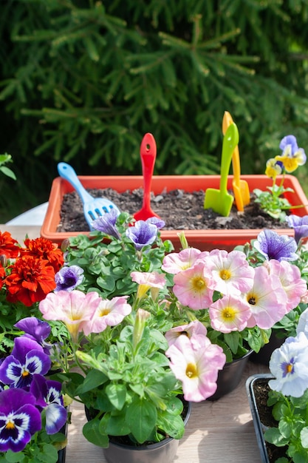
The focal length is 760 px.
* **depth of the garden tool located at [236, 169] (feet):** 4.1
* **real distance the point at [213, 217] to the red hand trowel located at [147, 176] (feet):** 0.5
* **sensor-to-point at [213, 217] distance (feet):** 4.1
